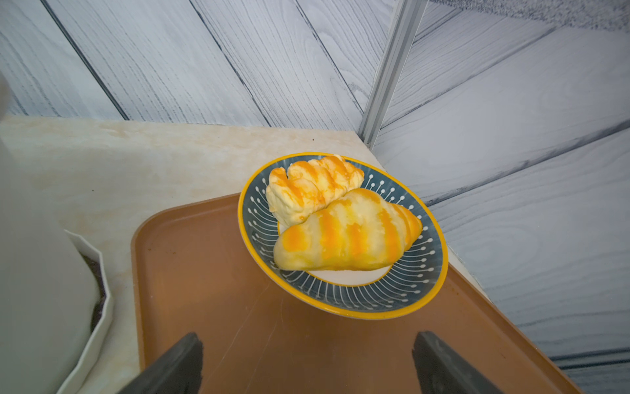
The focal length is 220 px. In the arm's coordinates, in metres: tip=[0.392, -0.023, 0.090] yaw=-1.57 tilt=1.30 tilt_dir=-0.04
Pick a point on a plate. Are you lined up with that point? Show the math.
Plate: pixel (384, 293)
Going straight down, the gripper lands at: (293, 382)
Gap right in the image ≈ 0.071 m
Gap up in the image ≈ 0.058 m
Image right, in the arm's axes = (cos(yaw), sin(yaw)) = (cos(-1.57), sin(-1.57)) = (0.001, -1.000)
Image up, in the arm's axes = (-sin(yaw), cos(yaw)) = (1.000, 0.001)
Move = gap right × image right + gap up × image up = 0.071 × (0.001, -1.000) + 0.058 × (1.000, 0.001) = (0.058, -0.071) m
New position = tip + move = (0.392, -0.023) + (0.058, -0.071) = (0.450, -0.094) m
Distance to move = √(0.058² + (-0.071)²) = 0.092 m
Lined up (within 0.02 m)? 0.092 ≥ 0.02, so no
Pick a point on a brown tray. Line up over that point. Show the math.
Brown tray: pixel (276, 346)
Going straight down, the gripper lands at: (293, 382)
Gap right in the image ≈ -0.013 m
Gap up in the image ≈ 0.019 m
Image right, in the arm's axes = (cos(yaw), sin(yaw)) = (cos(-1.57), sin(-1.57)) = (0.001, -1.000)
Image up, in the arm's axes = (-sin(yaw), cos(yaw)) = (1.000, 0.001)
Move = gap right × image right + gap up × image up = -0.013 × (0.001, -1.000) + 0.019 × (1.000, 0.001) = (0.019, 0.013) m
New position = tip + move = (0.392, -0.023) + (0.019, 0.013) = (0.411, -0.010) m
Distance to move = √(0.019² + 0.013²) = 0.023 m
Lined up to begin with (within 0.02 m)? 0.023 ≥ 0.02, so no
